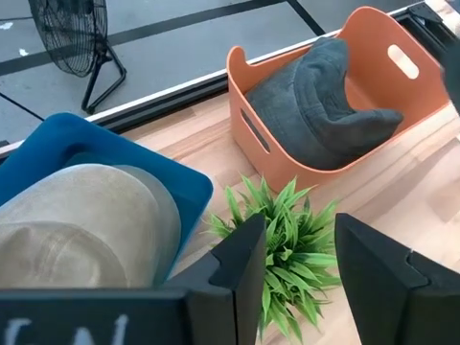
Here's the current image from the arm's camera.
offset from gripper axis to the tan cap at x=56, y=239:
164 millimeters to the left, then 60 millimeters down
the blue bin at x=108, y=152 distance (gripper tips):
320 millimeters
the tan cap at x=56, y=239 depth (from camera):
216 millimeters
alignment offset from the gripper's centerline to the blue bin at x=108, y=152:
201 millimeters to the left, then 41 millimeters down
